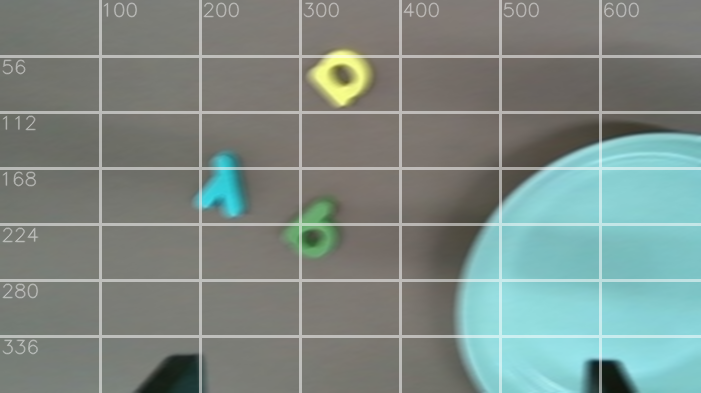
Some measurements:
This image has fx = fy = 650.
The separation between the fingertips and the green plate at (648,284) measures 23.7 cm.
